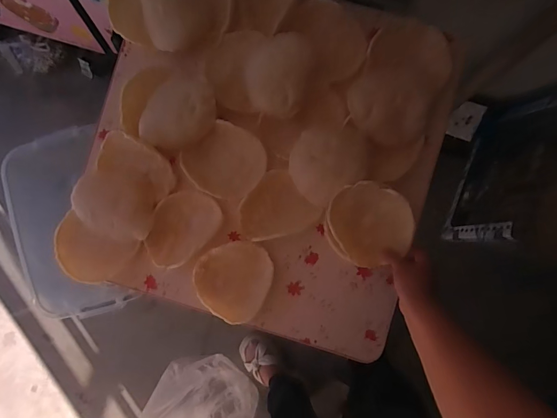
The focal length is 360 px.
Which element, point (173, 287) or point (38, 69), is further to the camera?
point (38, 69)

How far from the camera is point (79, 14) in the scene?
0.94m

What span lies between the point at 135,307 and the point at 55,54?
84.4 centimetres

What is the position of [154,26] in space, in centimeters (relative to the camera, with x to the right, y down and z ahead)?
(-20.8, -30.6, 60.8)

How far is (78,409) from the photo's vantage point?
1.17 meters

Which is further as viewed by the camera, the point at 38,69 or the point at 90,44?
the point at 38,69

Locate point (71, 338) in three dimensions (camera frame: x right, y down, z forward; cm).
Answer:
(-66.0, 41.4, 115.4)

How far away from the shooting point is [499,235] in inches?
31.93

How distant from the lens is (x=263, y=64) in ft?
1.86

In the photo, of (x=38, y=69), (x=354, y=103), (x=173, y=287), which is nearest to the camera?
(x=354, y=103)

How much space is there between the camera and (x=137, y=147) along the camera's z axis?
1.914 feet

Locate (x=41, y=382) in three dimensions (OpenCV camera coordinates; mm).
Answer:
(-770, 563, 1173)

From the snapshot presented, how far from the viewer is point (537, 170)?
1154mm

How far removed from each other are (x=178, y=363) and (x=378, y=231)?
1.148 feet

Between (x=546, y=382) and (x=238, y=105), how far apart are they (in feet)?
3.86

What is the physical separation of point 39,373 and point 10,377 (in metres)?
0.10

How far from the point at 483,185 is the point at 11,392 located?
1.62 m

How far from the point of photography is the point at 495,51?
0.68 metres

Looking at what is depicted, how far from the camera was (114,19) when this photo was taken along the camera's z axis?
0.64m

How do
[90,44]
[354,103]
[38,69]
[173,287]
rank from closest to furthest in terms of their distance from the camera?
1. [354,103]
2. [173,287]
3. [90,44]
4. [38,69]

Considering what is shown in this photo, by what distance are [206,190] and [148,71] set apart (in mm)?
222

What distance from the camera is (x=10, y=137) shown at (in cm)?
124.0

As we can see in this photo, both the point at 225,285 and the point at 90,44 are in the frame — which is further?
the point at 90,44
